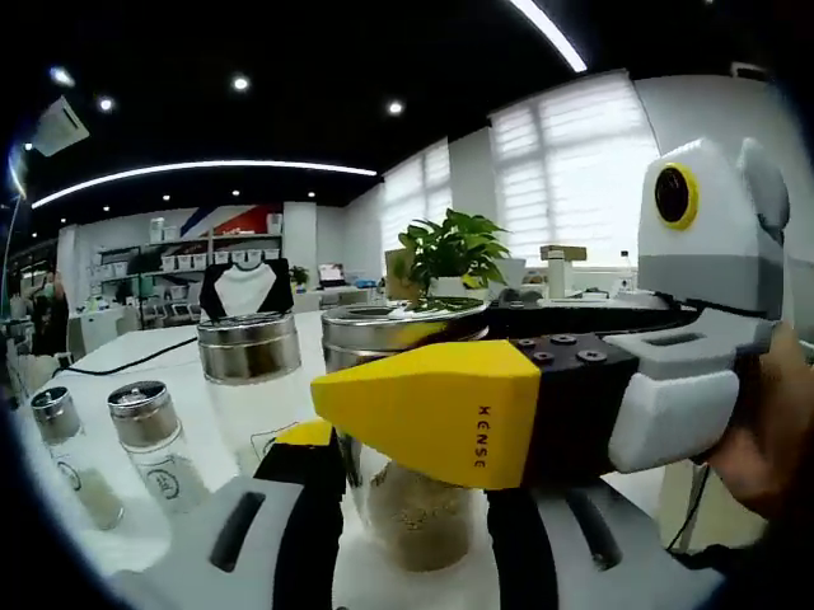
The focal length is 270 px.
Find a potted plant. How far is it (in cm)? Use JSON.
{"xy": [455, 253], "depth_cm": 87.7}
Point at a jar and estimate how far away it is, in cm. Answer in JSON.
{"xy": [416, 515], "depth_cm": 7.5}
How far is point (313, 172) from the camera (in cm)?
430.5
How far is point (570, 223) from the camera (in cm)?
195.9
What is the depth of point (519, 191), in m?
2.311
